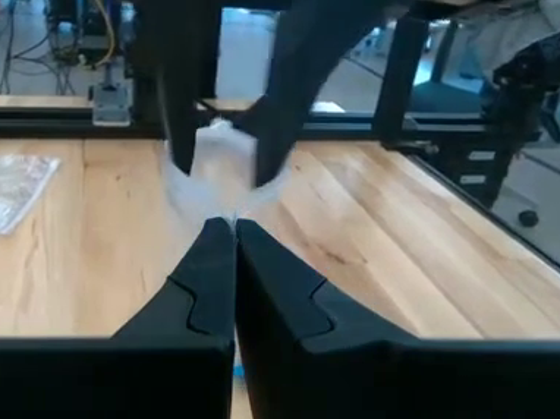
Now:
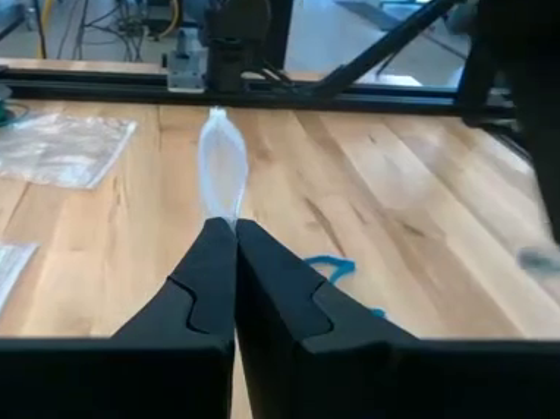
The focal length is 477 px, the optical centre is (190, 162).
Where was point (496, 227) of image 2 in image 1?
[412, 249]
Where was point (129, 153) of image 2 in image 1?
[50, 192]
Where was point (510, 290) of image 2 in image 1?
[426, 313]
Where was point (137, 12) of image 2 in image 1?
[73, 42]
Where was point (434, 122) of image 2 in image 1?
[354, 147]
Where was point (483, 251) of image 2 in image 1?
[400, 274]
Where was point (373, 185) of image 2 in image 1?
[296, 213]
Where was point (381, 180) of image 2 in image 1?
[305, 208]
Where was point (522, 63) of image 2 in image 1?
moved
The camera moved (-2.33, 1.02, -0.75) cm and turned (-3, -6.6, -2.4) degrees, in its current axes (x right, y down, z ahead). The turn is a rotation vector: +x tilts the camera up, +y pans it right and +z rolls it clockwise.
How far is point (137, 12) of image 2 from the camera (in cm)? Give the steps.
Match in image 1: (73, 42)
Lens distortion: small
Without the rotation = (73, 42) rotated by (3, 6.6, 2.4) degrees = (134, 14)
Parallax in x = 134 - 137 = -3 px, too small to triangulate
Depth by eye ≈ 352.3 cm
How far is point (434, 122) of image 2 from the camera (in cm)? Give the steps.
Match in image 1: (354, 147)
Lens distortion: small
Without the rotation = (354, 147) rotated by (3, 6.6, 2.4) degrees = (420, 129)
Parallax in x = 420 - 434 = -14 px
Pixels from centre = 420 - 190 = 230 px
Depth = (focal length * move right - pixels from centre * move ahead) / parallax = (477 * (-2.33) - 230 * (-0.75)) / (-14) = (-1111.41 - (-172.5)) / (-14) = -938.91 / (-14) = 67.1 cm
